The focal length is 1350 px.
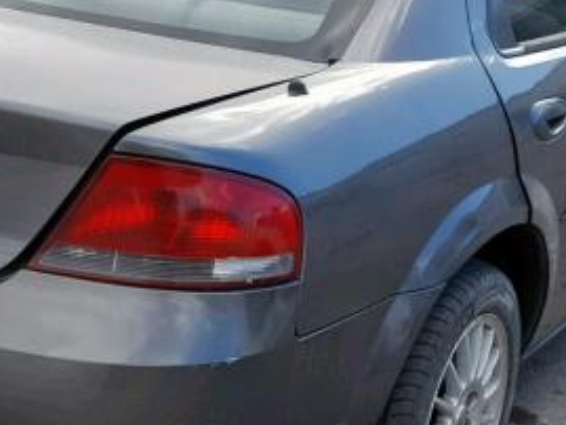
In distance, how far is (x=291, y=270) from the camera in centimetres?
236

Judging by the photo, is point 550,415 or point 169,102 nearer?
point 169,102

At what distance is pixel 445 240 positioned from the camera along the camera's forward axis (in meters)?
2.77

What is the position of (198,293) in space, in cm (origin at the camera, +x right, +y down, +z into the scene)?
(-14, 14, 229)

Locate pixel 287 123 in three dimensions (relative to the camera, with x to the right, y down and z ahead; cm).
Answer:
(1, -16, 245)

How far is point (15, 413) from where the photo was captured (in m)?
2.26

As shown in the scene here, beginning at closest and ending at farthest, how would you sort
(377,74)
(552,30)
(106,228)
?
(106,228) → (377,74) → (552,30)

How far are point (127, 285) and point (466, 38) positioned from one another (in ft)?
3.59

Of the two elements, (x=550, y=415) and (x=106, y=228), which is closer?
(x=106, y=228)

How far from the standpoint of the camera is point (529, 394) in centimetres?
403

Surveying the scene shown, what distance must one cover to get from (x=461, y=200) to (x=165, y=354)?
86 centimetres

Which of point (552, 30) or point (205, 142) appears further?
point (552, 30)

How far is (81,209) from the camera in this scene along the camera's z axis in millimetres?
2287

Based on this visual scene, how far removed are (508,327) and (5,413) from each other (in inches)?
53.3

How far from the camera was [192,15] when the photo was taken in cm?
293

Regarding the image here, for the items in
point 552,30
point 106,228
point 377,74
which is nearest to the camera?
point 106,228

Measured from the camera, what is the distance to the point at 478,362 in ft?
10.2

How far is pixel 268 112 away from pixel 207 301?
39 centimetres

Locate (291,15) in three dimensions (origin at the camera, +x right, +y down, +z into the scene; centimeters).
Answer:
(2, -42, 291)

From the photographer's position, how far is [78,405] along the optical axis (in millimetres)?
2239

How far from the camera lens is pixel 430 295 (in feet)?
8.97

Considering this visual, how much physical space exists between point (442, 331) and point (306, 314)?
0.51m

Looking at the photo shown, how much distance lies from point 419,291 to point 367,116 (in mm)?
367
